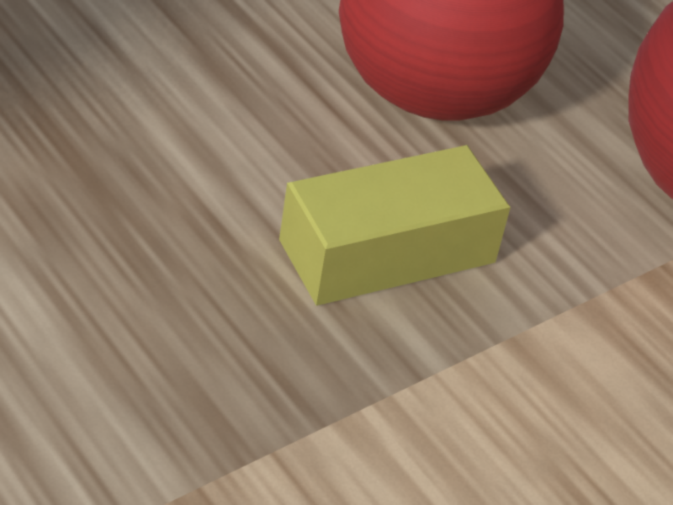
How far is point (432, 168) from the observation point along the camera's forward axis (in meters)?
0.459

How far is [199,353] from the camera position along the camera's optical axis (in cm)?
43.3

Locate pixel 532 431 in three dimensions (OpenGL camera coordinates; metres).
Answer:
(0.050, -0.045, -0.426)

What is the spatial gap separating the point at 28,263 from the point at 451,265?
114 millimetres

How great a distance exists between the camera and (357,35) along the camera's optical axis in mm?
483

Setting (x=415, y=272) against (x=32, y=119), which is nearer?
(x=415, y=272)

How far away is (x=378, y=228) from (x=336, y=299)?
0.079 feet

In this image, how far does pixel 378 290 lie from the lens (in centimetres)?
45.5

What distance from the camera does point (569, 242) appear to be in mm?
479

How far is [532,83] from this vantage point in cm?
49.3

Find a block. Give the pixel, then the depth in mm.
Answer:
(392, 224), 441 mm

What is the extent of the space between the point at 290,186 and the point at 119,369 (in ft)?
0.221

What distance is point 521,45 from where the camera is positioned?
474 millimetres

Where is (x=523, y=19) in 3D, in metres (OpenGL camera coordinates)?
(0.053, 0.065, -0.472)

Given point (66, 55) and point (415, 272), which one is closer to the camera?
point (415, 272)

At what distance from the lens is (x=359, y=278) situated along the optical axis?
0.448 meters

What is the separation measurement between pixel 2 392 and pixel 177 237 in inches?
2.80

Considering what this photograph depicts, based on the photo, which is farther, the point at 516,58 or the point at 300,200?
the point at 516,58
